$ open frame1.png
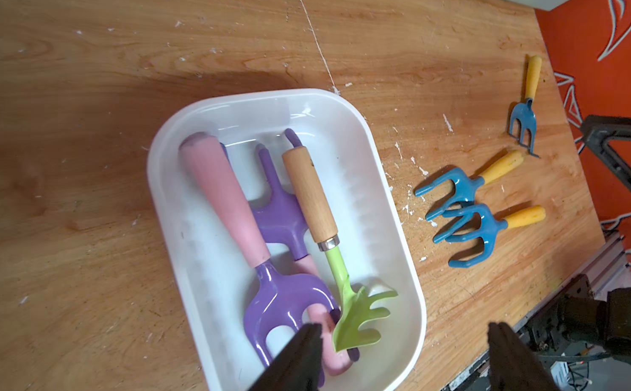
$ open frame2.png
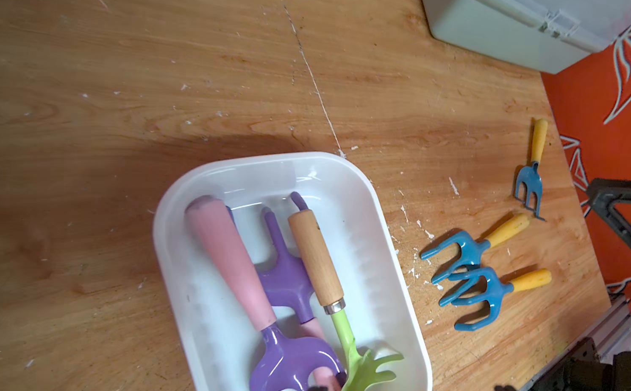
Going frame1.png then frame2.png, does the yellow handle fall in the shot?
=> yes
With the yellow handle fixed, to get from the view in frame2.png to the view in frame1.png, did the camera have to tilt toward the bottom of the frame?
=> yes
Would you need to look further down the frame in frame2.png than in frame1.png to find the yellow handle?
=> yes
